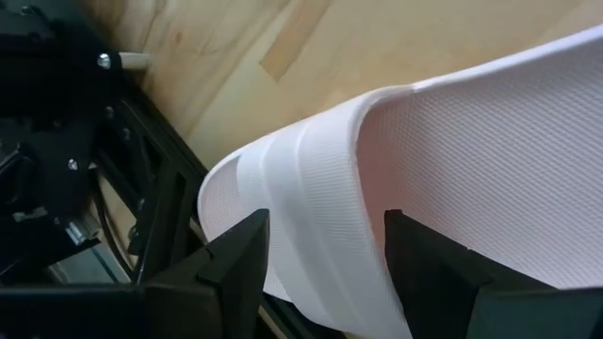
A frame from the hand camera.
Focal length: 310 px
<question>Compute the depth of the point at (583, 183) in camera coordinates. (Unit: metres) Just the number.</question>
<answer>0.099</answer>
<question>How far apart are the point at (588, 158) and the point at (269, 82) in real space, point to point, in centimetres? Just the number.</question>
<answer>14.2</answer>
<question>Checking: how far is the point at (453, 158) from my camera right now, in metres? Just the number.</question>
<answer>0.113</answer>
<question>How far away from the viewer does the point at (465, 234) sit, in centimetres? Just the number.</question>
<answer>11.5</answer>
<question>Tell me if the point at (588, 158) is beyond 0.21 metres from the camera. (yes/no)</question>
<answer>No</answer>
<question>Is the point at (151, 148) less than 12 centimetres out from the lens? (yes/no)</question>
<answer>No</answer>
